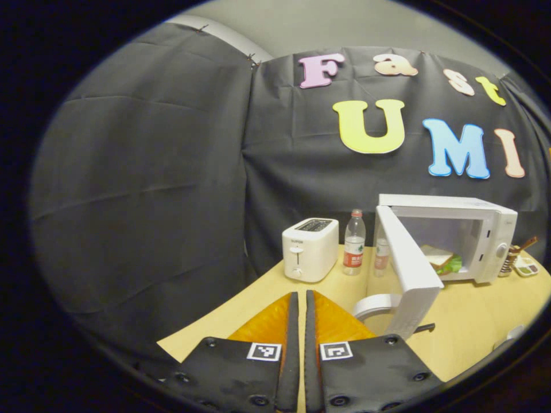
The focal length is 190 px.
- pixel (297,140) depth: 820mm.
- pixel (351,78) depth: 691mm.
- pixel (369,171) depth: 694mm.
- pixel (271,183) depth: 901mm.
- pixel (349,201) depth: 745mm.
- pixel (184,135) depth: 639mm.
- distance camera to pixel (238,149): 901mm.
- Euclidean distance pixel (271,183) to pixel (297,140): 269mm.
